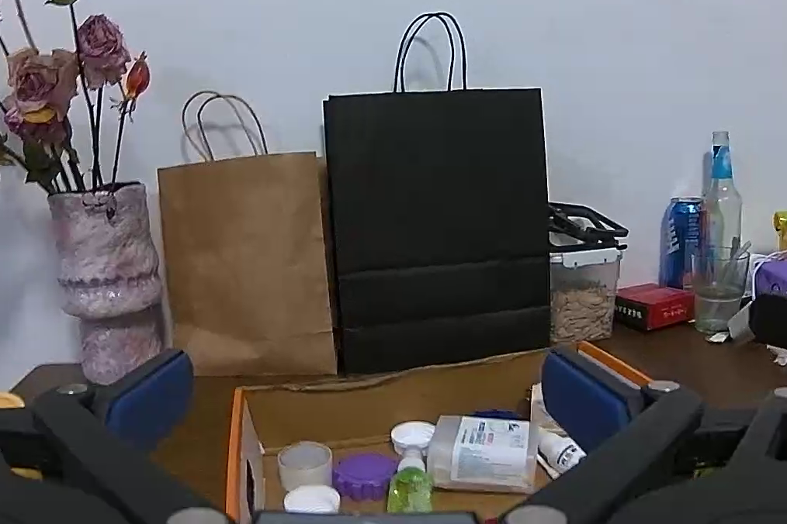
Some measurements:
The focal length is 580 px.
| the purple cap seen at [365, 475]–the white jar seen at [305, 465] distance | 49 mm |
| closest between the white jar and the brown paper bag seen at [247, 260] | the white jar |
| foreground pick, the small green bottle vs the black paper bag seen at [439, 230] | the small green bottle |
